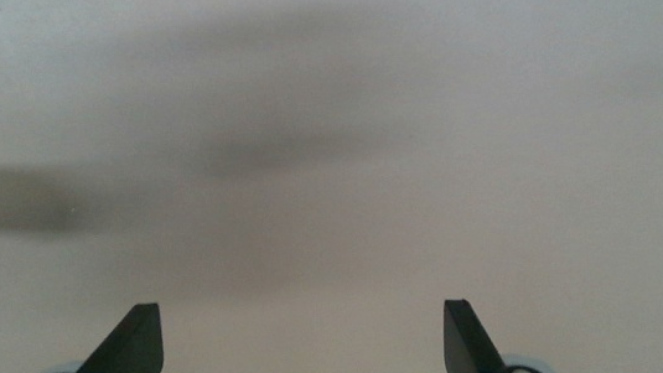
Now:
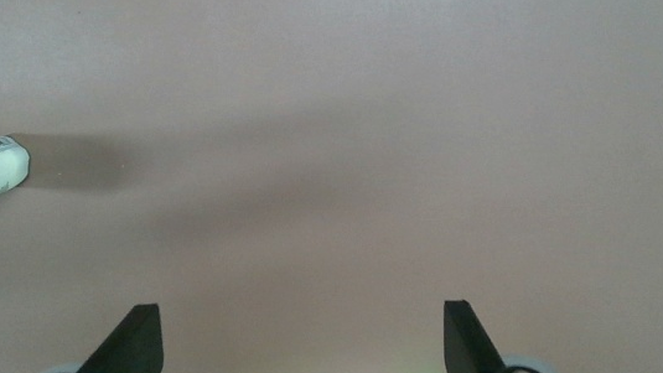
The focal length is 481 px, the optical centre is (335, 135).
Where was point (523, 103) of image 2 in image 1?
[606, 150]
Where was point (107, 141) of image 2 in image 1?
[50, 178]
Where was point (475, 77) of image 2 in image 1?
[544, 114]
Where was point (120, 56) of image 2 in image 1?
[59, 69]
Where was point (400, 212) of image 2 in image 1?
[429, 276]
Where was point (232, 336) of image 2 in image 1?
out of view
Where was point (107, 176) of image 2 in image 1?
[53, 219]
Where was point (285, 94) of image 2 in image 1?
[283, 128]
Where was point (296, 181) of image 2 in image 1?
[296, 235]
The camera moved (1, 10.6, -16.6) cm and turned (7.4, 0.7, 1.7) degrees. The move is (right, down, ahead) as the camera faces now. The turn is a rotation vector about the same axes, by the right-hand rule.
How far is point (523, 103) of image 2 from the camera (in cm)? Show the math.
Match in image 1: (606, 150)
Lens distortion: small
With the camera's turn undone = (606, 150) rotated by (-7.4, -0.7, -1.7) degrees = (603, 204)
Parallax in y = 204 - 103 = 101 px
Pixels from centre = 204 - 135 = 69 px
Depth = (focal length * move down - pixels from centre * move ahead) / parallax = (481 * 10.6 - 69 * (-16.6)) / 101 = (5098.6 - (-1145.4)) / 101 = 6244 / 101 = 61.8 cm
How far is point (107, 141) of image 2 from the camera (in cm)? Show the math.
Match in image 1: (50, 178)
Lens distortion: small
With the camera's turn undone = (50, 178) rotated by (-7.4, -0.7, -1.7) degrees = (38, 251)
Parallax in y = 251 - 141 = 110 px
Pixels from centre = 251 - 135 = 116 px
Depth = (focal length * move down - pixels from centre * move ahead) / parallax = (481 * 10.6 - 116 * (-16.6)) / 110 = (5098.6 - (-1925.6)) / 110 = 7024.2 / 110 = 63.9 cm
